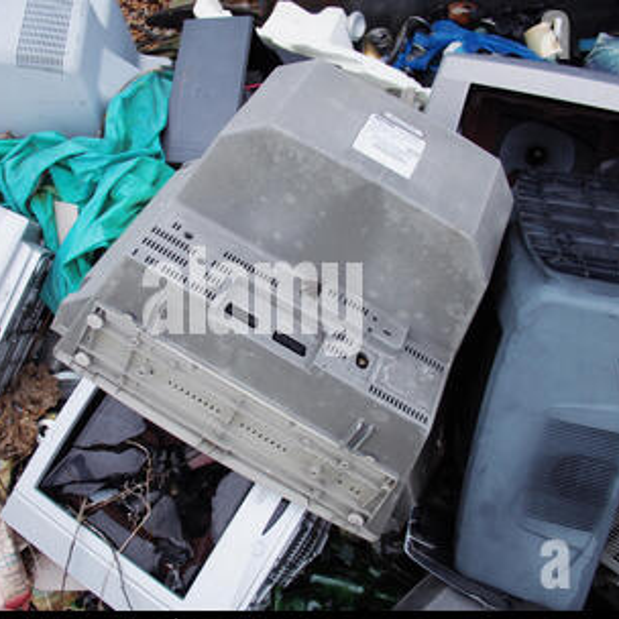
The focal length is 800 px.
If I'm looking through this camera, how far away is the broken television set near (x=153, y=516)? A rough figure will do. Don't use digits.
Answer: one hundred five centimetres
What's the camera depth reading for the shattered glass shard near (x=94, y=467)? A rough figure will do. Don't use digits.
Answer: one hundred six centimetres
Find the depth of the discarded monitor near (x=286, y=302). A rough figure will do. Don't use digits.
Answer: ninety-three centimetres
Find the distance between the spot at pixel (x=129, y=499) and the camera. A rough figure will do. Don't use digits.
Answer: one hundred seven centimetres
If I'm looking through this camera, how far away is the white television casing near (x=123, y=573)? A rough figure will do. Don't use digits.
Answer: one hundred two centimetres
Find the distance between the spot at pixel (x=133, y=377) and the camera. A rough figure will do. Don't use digits.
Answer: ninety-eight centimetres
